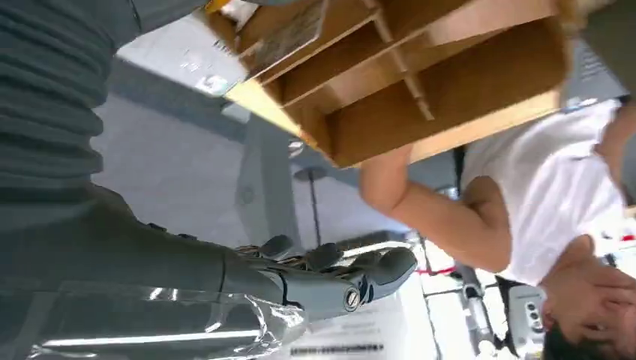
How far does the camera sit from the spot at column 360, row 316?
Maybe 605.9 centimeters.
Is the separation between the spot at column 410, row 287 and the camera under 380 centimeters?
No.
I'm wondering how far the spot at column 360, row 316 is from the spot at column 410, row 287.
108.1 centimeters or so.
